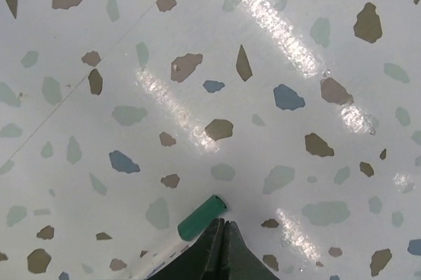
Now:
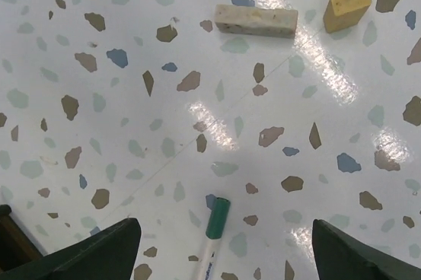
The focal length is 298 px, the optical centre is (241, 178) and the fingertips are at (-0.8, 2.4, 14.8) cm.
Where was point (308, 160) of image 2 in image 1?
[237, 97]
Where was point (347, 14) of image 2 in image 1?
out of view
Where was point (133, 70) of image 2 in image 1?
out of view
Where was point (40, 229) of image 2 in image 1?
out of view
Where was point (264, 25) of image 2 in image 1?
out of view
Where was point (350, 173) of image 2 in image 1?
[292, 110]
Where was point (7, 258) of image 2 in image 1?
out of view
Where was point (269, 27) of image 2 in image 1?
out of view
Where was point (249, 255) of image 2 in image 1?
[172, 226]
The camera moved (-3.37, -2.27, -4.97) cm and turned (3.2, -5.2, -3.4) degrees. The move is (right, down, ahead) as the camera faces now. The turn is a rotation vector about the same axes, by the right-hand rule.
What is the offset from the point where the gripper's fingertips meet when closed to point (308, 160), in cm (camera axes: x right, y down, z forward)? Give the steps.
In image 1: (237, 97)
Lens distortion: small
Without the rotation = (237, 97) rotated by (-3.2, 5.2, 3.4) degrees = (268, 115)
Shift in y = 115 - 160 = -45 px
Pixels from centre = 115 - 178 = -63 px
Depth = (focal length * move down - pixels from centre * move ahead) / shift = (298 * (-2.27) - (-63) * (-4.97)) / (-45) = (-676.46 - 313.11) / (-45) = -989.57 / (-45) = 22.0 cm
Right of the camera = (x - centre x) * depth / focal length = (308 - 241) * 22.0 / 298 = 4.9 cm
Down from the camera = (y - centre y) * depth / focal length = (160 - 178) * 22.0 / 298 = -1.3 cm
Offset = (right, down, depth) - fingertips = (4.9, -1.3, 22.0) - (-0.8, 2.4, 14.8) = (5.7, -3.7, 7.2) cm
Between the fingers? no
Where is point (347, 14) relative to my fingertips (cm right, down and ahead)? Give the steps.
In image 1: out of view, so can't triangulate
Estimated depth ~ 17.6 cm
Right of the camera = (x - centre x) * depth / focal length = (347 - 241) * 17.6 / 298 = 6.3 cm
Down from the camera = (y - centre y) * depth / focal length = (14 - 178) * 17.6 / 298 = -9.7 cm
Offset = (right, down, depth) - fingertips = (6.3, -9.7, 17.6) - (-0.8, 2.4, 14.8) = (7.1, -12.1, 2.8) cm
Between the fingers? no
